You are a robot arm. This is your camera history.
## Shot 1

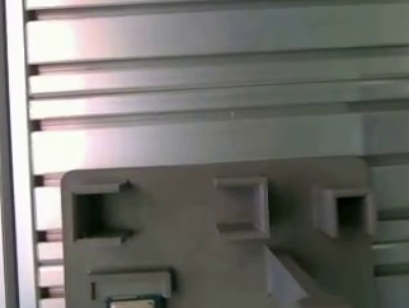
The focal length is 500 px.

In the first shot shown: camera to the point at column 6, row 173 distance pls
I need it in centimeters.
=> I'd say 36.4 centimeters.
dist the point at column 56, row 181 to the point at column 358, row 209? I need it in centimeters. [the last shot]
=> Just about 21.3 centimeters.
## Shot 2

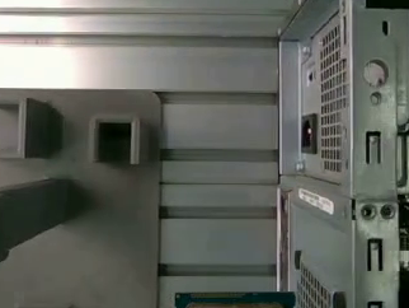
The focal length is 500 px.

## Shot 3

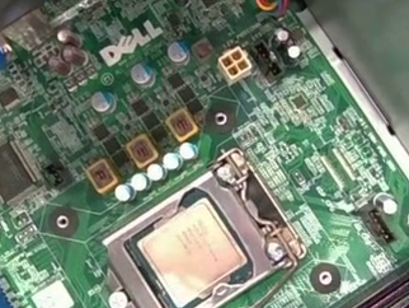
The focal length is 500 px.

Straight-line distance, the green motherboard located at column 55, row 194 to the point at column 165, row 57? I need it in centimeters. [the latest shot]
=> Around 7.1 centimeters.
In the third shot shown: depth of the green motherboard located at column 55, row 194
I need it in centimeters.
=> 20.4 centimeters or so.
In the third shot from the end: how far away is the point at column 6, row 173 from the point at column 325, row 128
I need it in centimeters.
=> I'd say 23.3 centimeters.
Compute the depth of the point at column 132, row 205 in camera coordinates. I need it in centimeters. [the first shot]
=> I'd say 35.6 centimeters.
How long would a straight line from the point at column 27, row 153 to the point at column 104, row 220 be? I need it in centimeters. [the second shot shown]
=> Roughly 7.1 centimeters in a straight line.
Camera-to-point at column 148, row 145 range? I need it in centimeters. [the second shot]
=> 34.2 centimeters, roughly.
